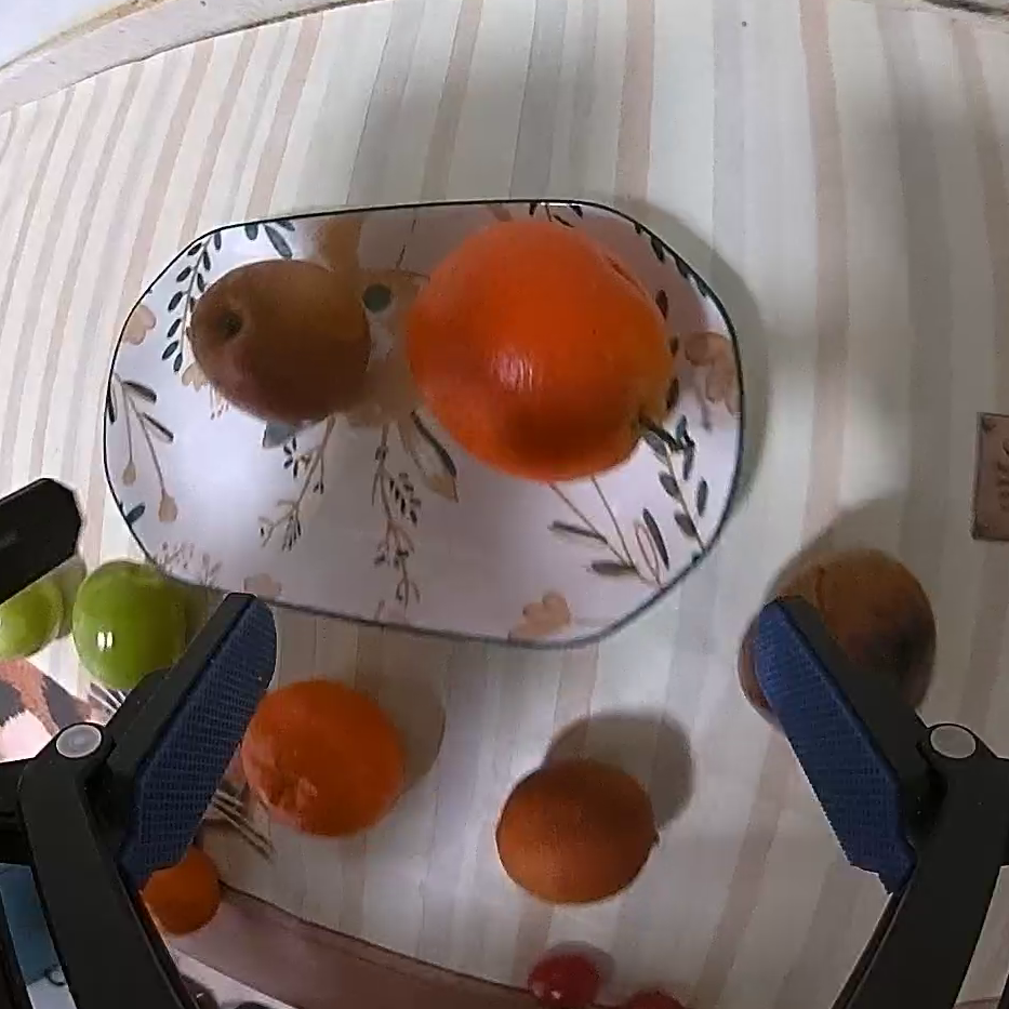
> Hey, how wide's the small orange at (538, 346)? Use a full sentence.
Measured across, the small orange at (538, 346) comes to 78 mm.
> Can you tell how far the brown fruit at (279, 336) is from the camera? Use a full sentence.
The depth at the brown fruit at (279, 336) is 217 mm.
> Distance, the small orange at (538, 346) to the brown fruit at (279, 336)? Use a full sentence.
The straight-line distance between the small orange at (538, 346) and the brown fruit at (279, 336) is 95 mm.
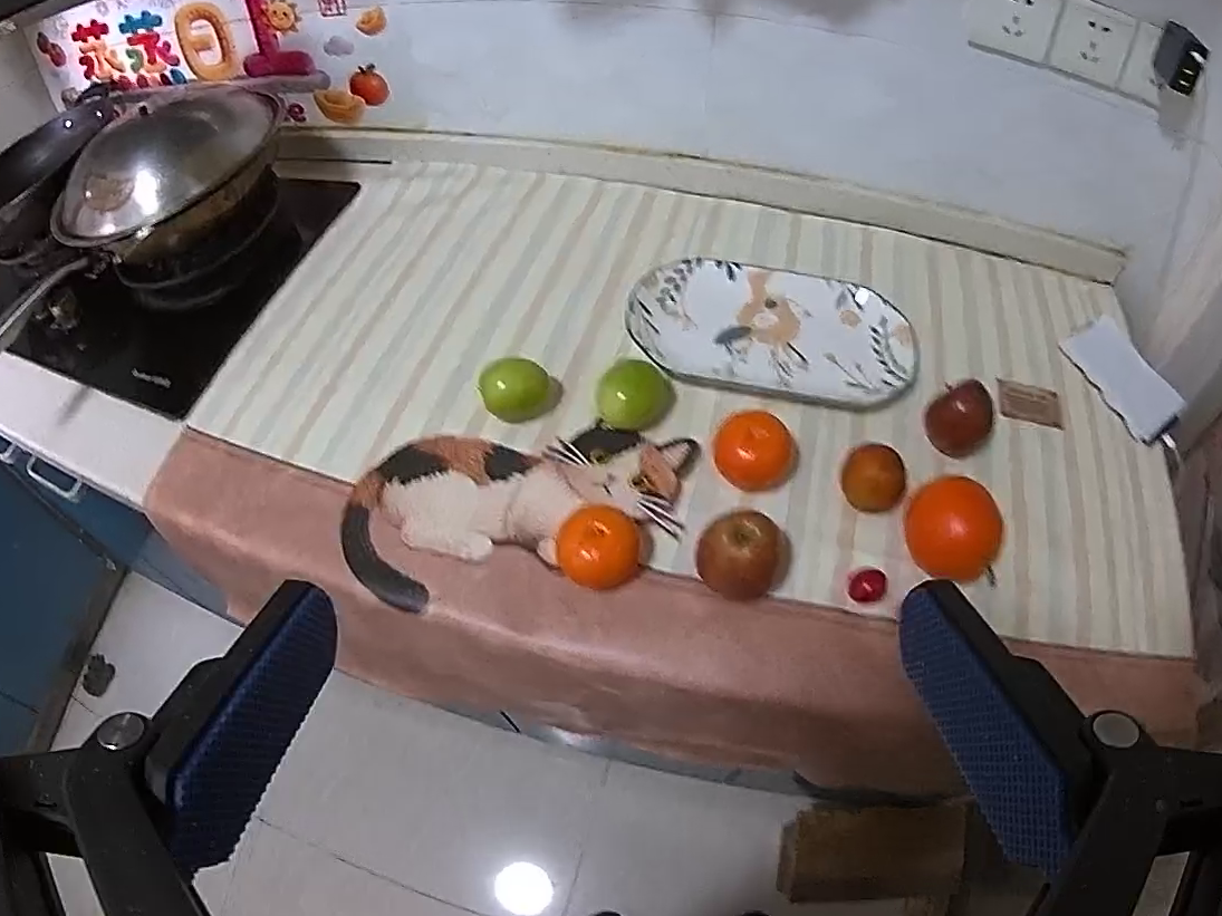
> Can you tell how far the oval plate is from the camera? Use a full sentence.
The depth at the oval plate is 662 mm.
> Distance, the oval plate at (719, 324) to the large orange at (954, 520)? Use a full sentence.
The straight-line distance between the oval plate at (719, 324) and the large orange at (954, 520) is 299 mm.
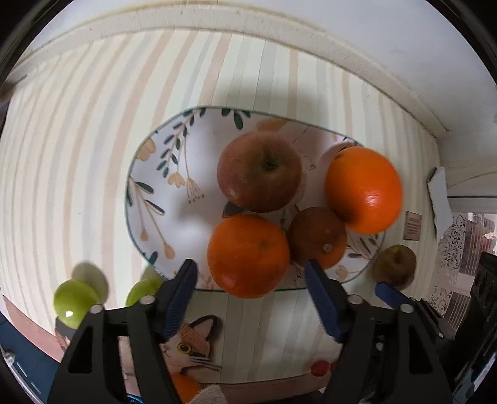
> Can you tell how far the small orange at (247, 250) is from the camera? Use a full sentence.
The depth at the small orange at (247, 250) is 122 mm.
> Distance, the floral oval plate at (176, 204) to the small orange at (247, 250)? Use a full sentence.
The straight-line distance between the floral oval plate at (176, 204) and the small orange at (247, 250) is 82 mm.
